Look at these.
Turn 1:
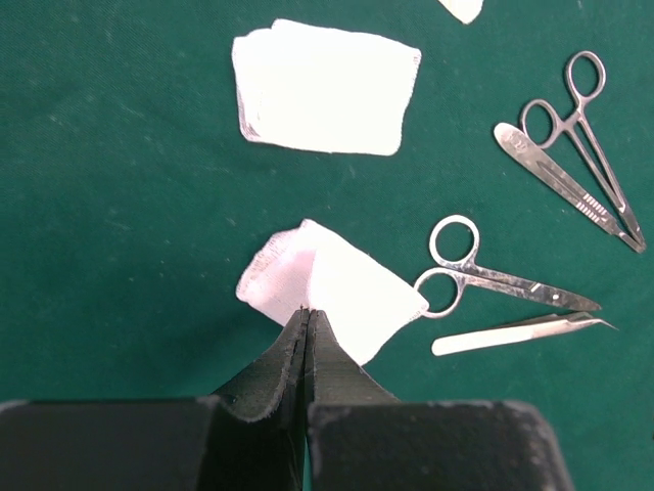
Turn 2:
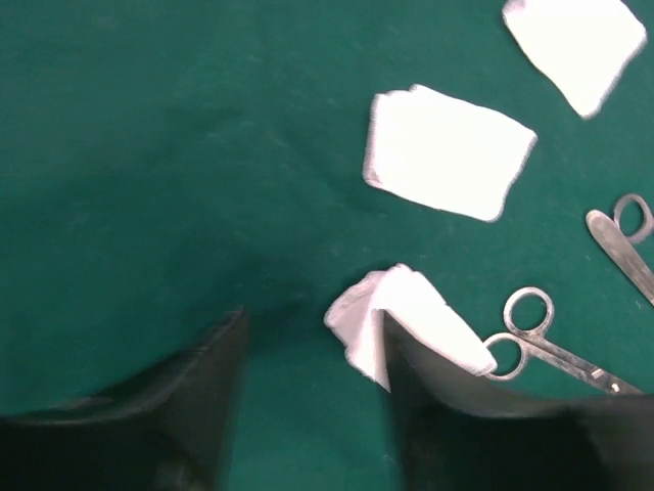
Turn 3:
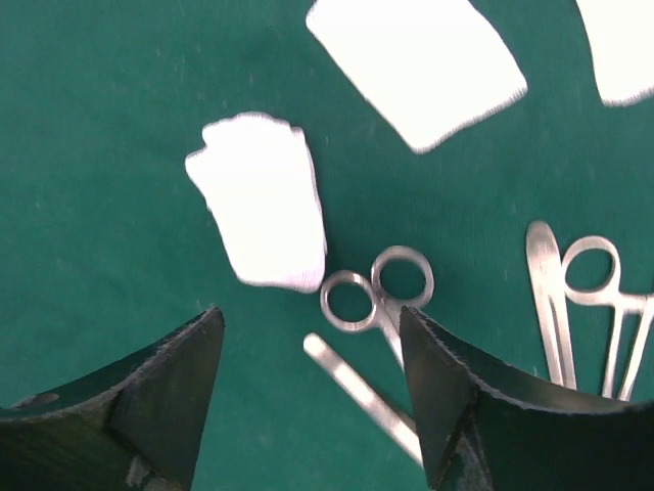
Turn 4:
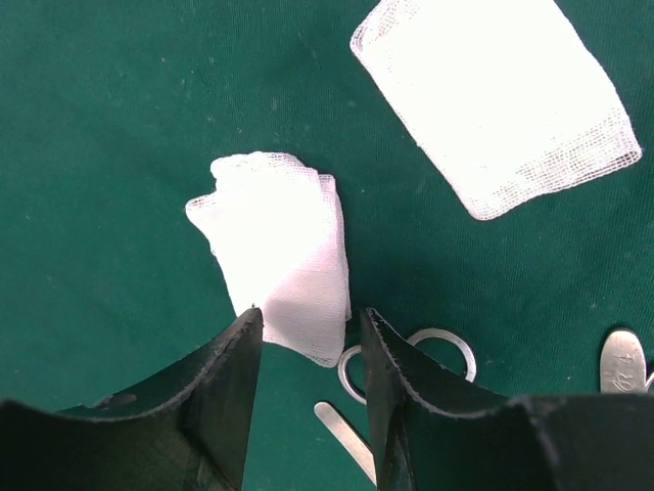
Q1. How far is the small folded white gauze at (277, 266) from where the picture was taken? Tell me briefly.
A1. Depth: 144 mm.

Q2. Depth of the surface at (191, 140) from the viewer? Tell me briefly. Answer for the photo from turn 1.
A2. Somewhere near 153 mm.

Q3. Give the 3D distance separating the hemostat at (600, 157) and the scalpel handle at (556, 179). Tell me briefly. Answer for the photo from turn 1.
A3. It's about 32 mm.

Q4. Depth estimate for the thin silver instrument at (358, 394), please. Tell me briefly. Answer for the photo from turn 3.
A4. That's 197 mm.

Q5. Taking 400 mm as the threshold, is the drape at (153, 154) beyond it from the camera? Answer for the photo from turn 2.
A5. no

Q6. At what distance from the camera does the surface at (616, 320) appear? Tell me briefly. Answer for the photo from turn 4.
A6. That's 123 mm.

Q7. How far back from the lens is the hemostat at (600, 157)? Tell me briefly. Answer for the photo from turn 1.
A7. 217 mm or so.

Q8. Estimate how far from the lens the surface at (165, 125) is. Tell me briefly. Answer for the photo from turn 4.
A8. It's roughly 149 mm from the lens.

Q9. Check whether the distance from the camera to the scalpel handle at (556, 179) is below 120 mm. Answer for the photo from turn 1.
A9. no

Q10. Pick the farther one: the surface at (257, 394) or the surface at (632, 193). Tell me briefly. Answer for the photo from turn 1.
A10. The surface at (632, 193) is the farther one.

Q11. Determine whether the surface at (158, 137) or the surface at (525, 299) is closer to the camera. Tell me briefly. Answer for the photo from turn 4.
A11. The surface at (525, 299) is closer.

